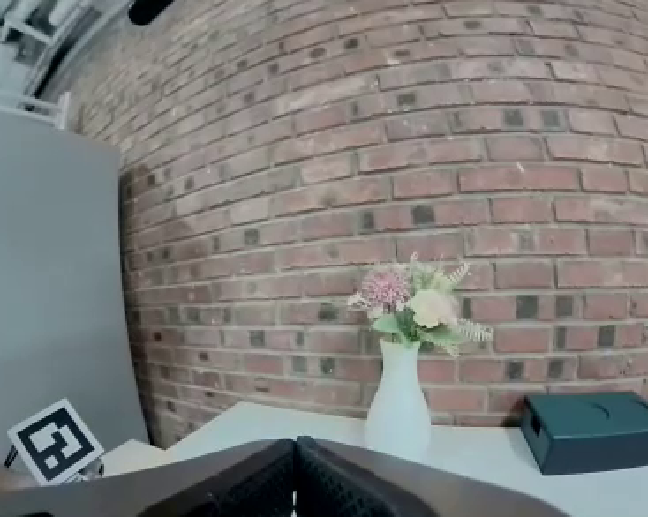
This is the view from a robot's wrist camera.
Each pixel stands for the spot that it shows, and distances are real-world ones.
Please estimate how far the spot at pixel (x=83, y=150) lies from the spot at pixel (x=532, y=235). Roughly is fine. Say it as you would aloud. one thousand eighty-six millimetres
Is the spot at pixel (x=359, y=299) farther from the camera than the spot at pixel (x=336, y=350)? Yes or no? no
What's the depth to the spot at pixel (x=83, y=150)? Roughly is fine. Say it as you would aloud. five hundred sixty-seven millimetres
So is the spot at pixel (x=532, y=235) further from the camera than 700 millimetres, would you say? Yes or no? no
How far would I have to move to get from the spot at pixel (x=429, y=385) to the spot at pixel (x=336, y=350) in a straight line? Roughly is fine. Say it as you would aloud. two hundred four millimetres
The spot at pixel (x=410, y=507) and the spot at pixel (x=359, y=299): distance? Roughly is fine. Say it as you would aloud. two hundred eighty-nine millimetres
